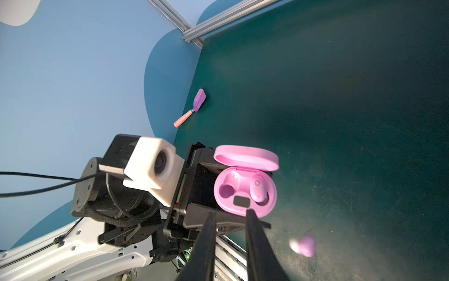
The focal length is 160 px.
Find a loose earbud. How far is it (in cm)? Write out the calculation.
Location: (303, 245)
Endpoints: (290, 246), (315, 246)
Size in pixels = 315 - 290 = 25 px
True size: about 4.9 cm
Distance from the camera = focal length * true size / size in pixels = 160 * 4.9 / 25 = 31.4 cm
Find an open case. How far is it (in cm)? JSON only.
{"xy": [245, 190], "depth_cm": 14.2}
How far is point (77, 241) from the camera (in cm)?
23.2
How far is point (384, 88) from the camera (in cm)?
31.5
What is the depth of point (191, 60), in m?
0.806
